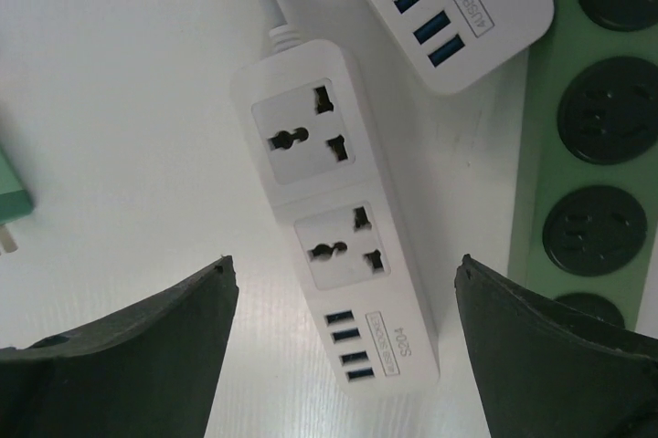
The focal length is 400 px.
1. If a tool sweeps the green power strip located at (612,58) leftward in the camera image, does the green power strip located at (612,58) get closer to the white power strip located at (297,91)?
yes
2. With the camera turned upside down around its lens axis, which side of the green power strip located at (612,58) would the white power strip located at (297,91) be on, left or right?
right
